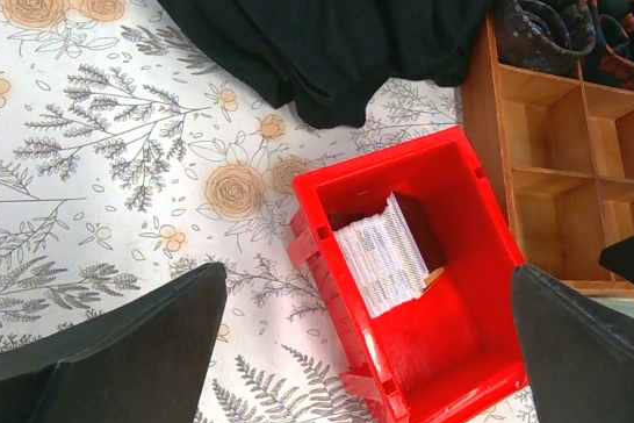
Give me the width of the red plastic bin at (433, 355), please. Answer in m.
0.127 meters.
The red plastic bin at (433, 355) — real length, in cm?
17.9 centimeters.
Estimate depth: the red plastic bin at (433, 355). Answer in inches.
14.1 inches.
